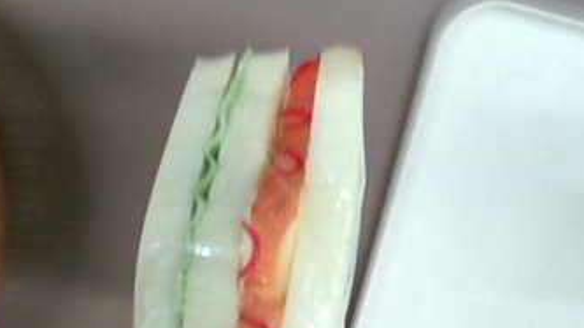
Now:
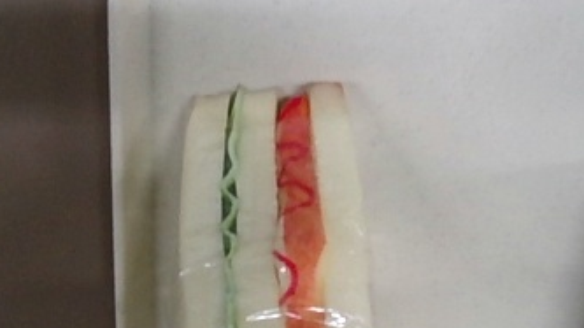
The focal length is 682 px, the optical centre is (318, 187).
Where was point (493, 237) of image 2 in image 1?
[579, 227]
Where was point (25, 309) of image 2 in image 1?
hidden
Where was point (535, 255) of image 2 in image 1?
out of view
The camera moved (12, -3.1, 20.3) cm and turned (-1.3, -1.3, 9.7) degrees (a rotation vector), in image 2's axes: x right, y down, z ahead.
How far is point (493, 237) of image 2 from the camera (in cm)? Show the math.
Same point in image 1: (579, 227)
Lens distortion: small
Without the rotation = (579, 227) rotated by (1.3, 1.3, -9.7) degrees = (598, 166)
Parallax in x = 598 - 493 = 105 px
Pixels from centre = 598 - 318 = 280 px
Depth = (focal length · move right - pixels from centre · move ahead) / parallax = (682 · 12 - 280 · 20.3) / 105 = (8184 - 5684) / 105 = 2500 / 105 = 23.8 cm
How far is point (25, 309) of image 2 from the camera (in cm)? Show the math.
Same point in image 1: hidden, so can't triangulate
Estimated depth ≈ 23.5 cm
